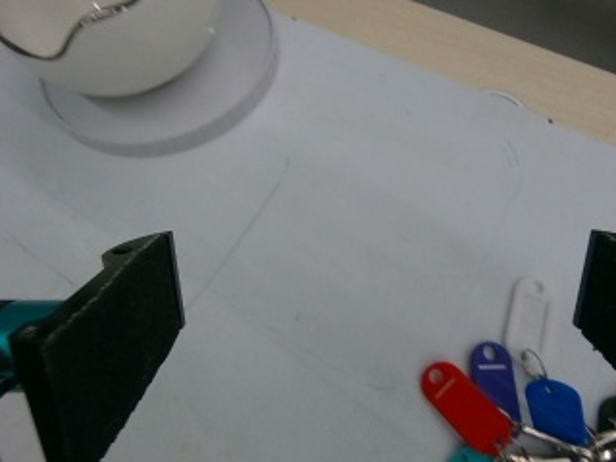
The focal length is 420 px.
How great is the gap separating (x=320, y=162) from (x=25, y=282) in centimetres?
18.8

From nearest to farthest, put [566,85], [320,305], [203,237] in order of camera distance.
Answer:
1. [320,305]
2. [203,237]
3. [566,85]

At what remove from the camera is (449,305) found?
22.1 cm

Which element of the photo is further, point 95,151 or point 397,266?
point 95,151

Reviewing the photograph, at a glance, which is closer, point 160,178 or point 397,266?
point 397,266

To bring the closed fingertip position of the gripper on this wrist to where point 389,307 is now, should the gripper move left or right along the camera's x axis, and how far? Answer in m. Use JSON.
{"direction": "right", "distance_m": 0.029}

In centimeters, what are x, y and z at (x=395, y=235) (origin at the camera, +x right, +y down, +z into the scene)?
(5.1, 0.3, 24.0)

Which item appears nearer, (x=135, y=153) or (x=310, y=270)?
(x=310, y=270)

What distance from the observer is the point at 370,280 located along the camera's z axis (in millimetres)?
231

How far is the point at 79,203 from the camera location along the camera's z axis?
0.271 m

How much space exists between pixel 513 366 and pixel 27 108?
356 mm

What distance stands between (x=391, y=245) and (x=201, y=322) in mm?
114

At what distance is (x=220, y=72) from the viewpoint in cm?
28.4

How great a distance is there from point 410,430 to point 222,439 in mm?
92

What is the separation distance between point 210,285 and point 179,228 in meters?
0.043

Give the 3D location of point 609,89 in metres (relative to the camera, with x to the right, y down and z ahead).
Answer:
(0.219, -0.103, 0.288)

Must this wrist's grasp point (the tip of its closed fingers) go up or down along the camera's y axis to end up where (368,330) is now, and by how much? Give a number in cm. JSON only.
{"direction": "down", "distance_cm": 4.6}

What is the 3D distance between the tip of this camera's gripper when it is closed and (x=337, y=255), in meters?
0.128

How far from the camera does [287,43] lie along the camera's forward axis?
308 mm

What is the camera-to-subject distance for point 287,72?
0.977 ft

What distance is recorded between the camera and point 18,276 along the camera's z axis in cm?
25.6

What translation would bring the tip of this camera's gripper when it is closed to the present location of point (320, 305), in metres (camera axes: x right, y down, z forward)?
(-0.009, 0.034, 0.117)

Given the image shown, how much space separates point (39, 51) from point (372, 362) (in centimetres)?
24.6

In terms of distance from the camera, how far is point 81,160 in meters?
0.285

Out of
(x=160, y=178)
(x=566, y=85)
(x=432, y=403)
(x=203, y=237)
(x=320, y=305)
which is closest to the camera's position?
(x=432, y=403)

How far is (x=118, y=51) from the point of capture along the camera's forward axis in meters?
0.222

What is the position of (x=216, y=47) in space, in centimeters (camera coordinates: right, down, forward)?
(-6.3, -12.7, 29.3)
